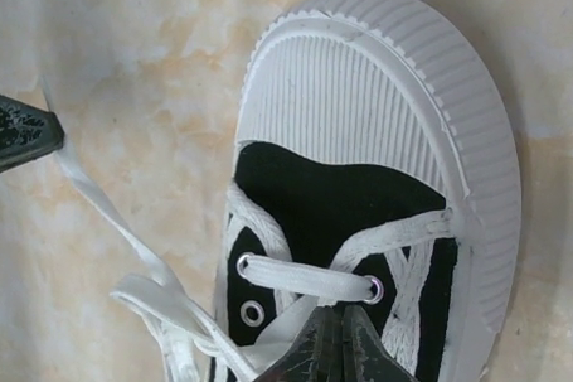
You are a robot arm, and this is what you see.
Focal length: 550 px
Prompt: Distance from the jaw tips to the shoe at (375, 194) along the approach axis? Use centimetres.
Response: 3.1 centimetres

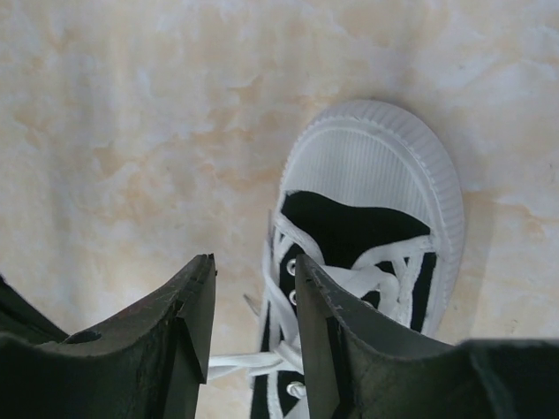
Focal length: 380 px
Prompt: Distance from the jaw tips to the sneaker at (367, 215) along the approach axis? Use centimetres.
Response: 3.6 centimetres

